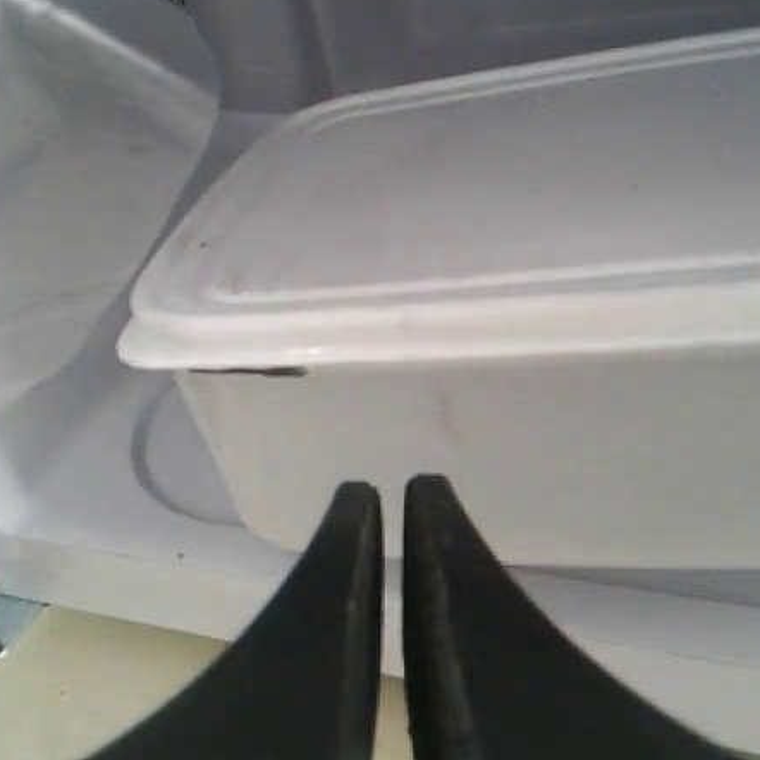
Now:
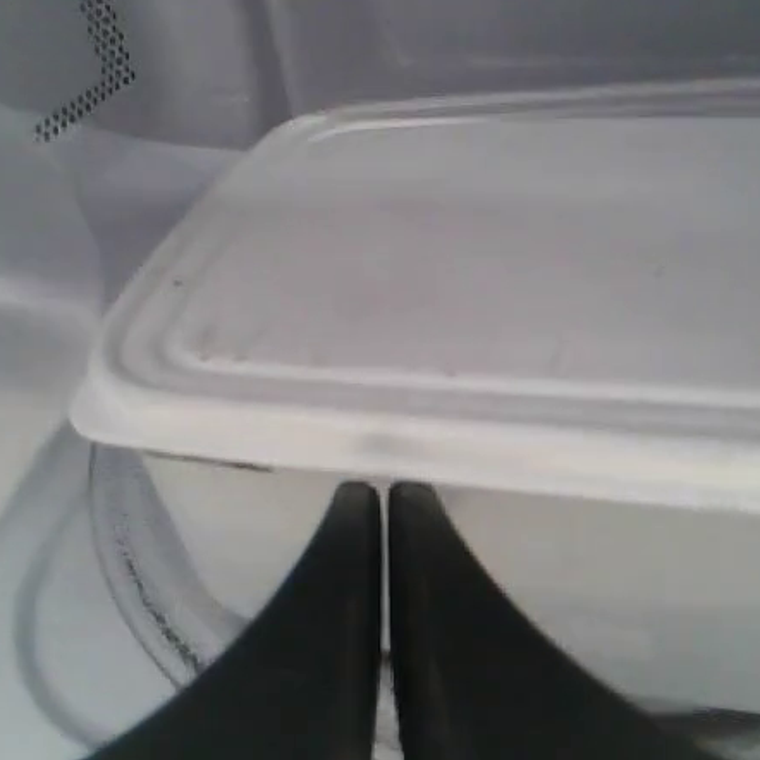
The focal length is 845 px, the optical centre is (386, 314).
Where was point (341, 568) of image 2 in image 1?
on the gripper
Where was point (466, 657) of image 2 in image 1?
on the gripper
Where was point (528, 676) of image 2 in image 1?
on the gripper
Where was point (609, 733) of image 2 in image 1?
on the gripper
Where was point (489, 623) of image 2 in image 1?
on the gripper
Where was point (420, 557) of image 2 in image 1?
on the gripper
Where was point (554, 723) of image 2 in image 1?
on the gripper
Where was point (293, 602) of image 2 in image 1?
on the gripper
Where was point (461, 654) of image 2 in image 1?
on the gripper
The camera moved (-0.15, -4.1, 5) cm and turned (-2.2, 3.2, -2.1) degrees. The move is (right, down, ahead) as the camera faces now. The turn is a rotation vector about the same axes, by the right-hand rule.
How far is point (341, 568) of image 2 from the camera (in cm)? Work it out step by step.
In image 1: it moves with the camera, so can't triangulate
Depth by eye ~ 9.0 cm
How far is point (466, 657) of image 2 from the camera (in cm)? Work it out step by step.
In image 1: it moves with the camera, so can't triangulate
Depth by eye ~ 7.4 cm
